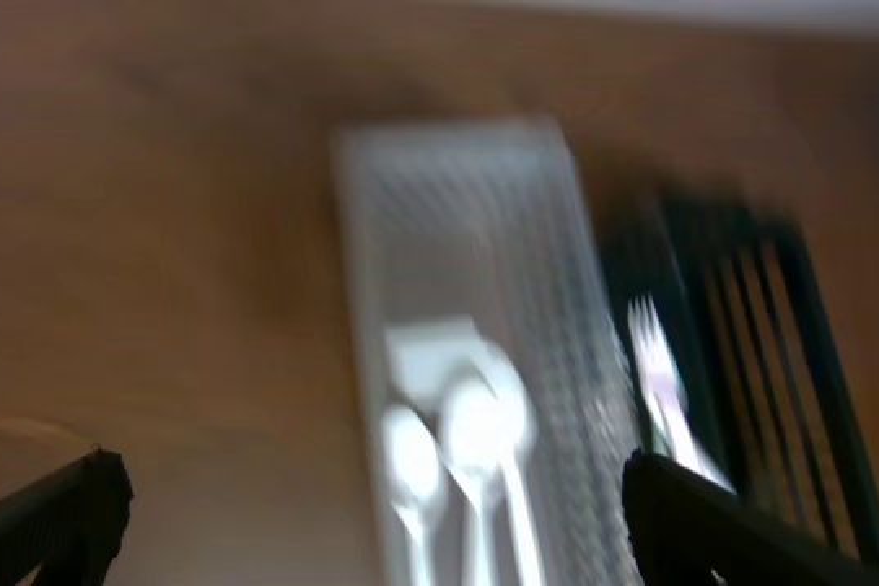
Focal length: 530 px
Input: Is the black basket at 715,261 left or right of the gripper, and by how much? Answer in cm. Return JSON. Use signs: + is right.
Output: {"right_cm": 22.4}
Input: Along the viewing direction, how far away is the white spoon at 415,471? Answer in cm. Return JSON.
Output: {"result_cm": 32.5}
Input: From the wrist camera, does the white spoon at 415,471 show up left or right of the gripper? Return JSON.
Output: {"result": "right"}
Input: How far ahead of your fingertips is the black basket at 715,261, counting only the way the gripper faces? Answer in cm. Return JSON.
Output: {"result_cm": 24.4}
